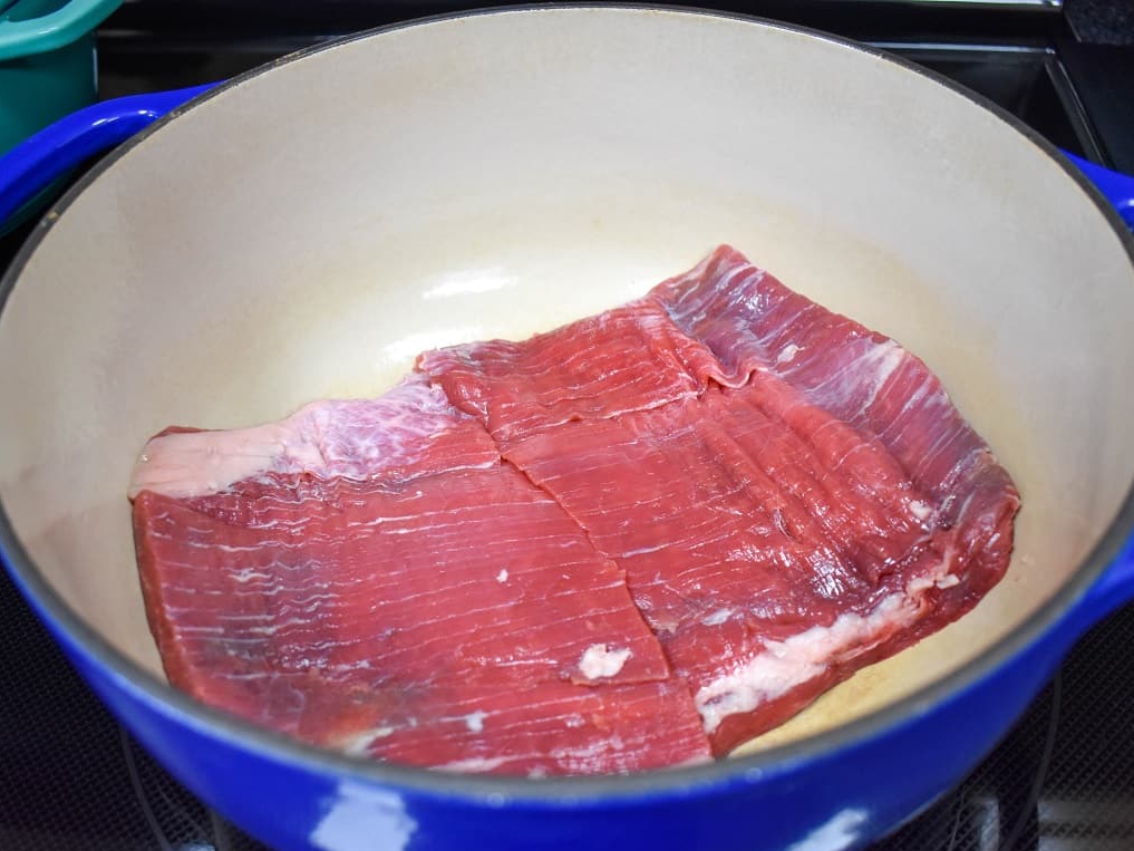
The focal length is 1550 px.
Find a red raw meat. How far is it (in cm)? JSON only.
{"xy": [578, 535], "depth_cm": 36.8}
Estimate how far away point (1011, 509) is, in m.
0.361
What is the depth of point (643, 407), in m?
0.400
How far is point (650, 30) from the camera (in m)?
0.404
